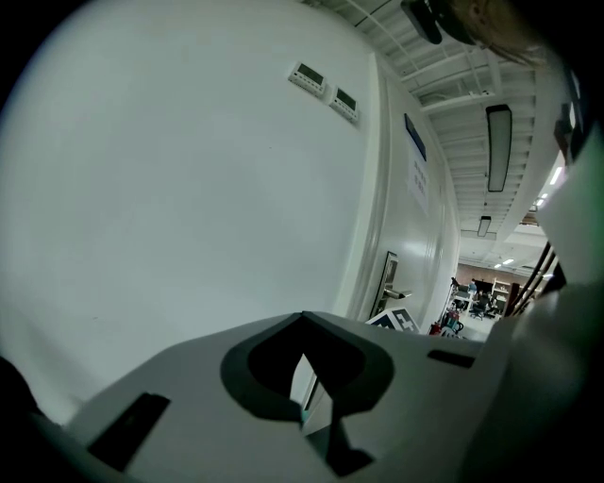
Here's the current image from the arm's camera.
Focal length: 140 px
> Let me know the depth of the point at (209,143).
Close to 15.7 centimetres.
> Let me know the depth of the point at (393,258).
Close to 41.6 centimetres.
> Let me know the depth of the point at (226,197).
Close to 18.2 centimetres.
> Let me know the depth of the point at (343,208).
Close to 29.6 centimetres.
> Let me know the depth of the point at (418,260).
Close to 59.5 centimetres.
> Let me know the depth of the point at (270,264).
Close to 22.7 centimetres.
> Report the depth value at the point at (302,274).
Roughly 26.1 centimetres from the viewpoint.
> Estimate the true distance between the point at (226,197) and the point at (418,260).
I get 81.7 centimetres.
